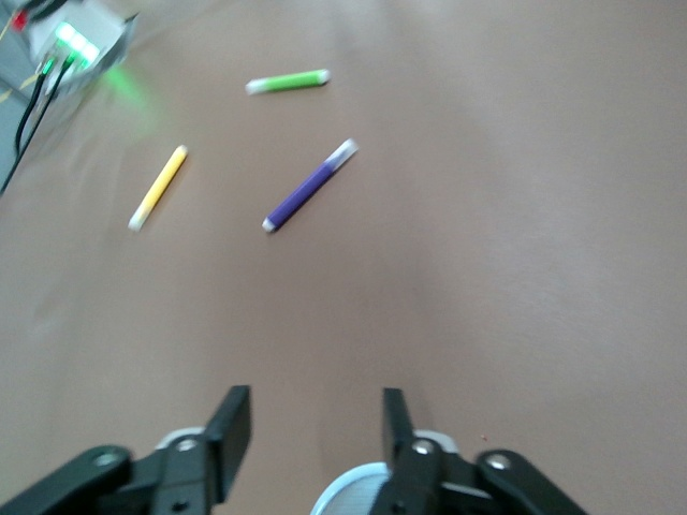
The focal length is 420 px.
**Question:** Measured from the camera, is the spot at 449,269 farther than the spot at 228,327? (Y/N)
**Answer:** N

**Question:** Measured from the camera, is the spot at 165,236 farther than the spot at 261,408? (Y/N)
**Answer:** Y

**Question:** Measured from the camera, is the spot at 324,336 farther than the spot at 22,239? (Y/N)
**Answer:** N

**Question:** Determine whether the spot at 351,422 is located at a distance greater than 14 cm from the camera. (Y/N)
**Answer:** Y

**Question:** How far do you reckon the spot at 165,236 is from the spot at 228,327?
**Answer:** ~18 cm

